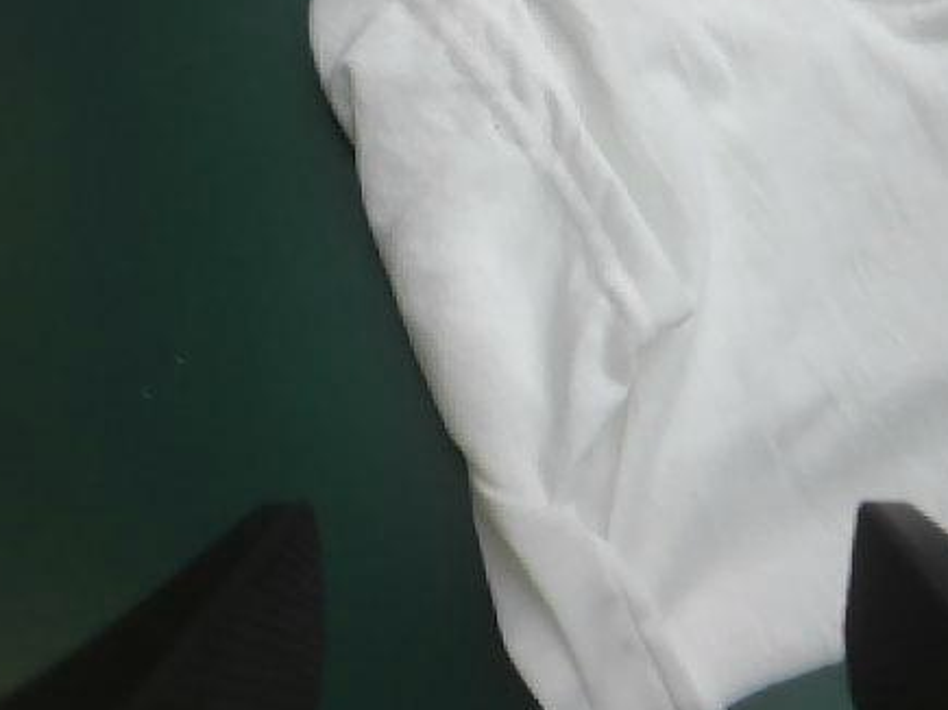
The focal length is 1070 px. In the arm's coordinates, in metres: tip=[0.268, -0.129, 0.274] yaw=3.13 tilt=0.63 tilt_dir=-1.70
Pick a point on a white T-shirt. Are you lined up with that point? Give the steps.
White T-shirt: at (818, 168)
Where the gripper would land if lowered vertically: (539, 581)
Error right in the picture ≈ 0.094 m
Error up in the picture ≈ 0.128 m
Picture right, in the arm's axes = (cos(yaw), sin(yaw)) = (cos(3.13), sin(3.13)) = (-1.000, 0.012)
Picture up, in the arm's axes = (-sin(yaw), cos(yaw)) = (-0.012, -1.000)
Move = error right · picture right + error up · picture up = 0.094 · (-1.000, 0.012) + 0.128 · (-0.012, -1.000) = (-0.096, -0.127) m
Target = tip + move = (0.268, -0.129) + (-0.096, -0.127) = (0.172, -0.256) m
Length of the move = √((-0.096)² + (-0.127)²) = 0.159 m
Lined up (within 0.02 m)? 0.159 ≥ 0.02, so no
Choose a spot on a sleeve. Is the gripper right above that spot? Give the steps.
Sleeve: at (537, 288)
Where the gripper would land if lowered vertically: (539, 581)
Error right in the picture ≈ 0.001 m
Error up in the picture ≈ 0.088 m
Picture right, in the arm's axes = (cos(yaw), sin(yaw)) = (cos(3.13), sin(3.13)) = (-1.000, 0.012)
Picture up, in the arm's axes = (-sin(yaw), cos(yaw)) = (-0.012, -1.000)
Move = error right · picture right + error up · picture up = 0.001 · (-1.000, 0.012) + 0.088 · (-0.012, -1.000) = (-0.002, -0.088) m
Target = tip + move = (0.268, -0.129) + (-0.002, -0.088) = (0.266, -0.217) m
Length of the move = √((-0.002)² + (-0.088)²) = 0.088 m
Lined up (within 0.02 m)? 0.088 ≥ 0.02, so no
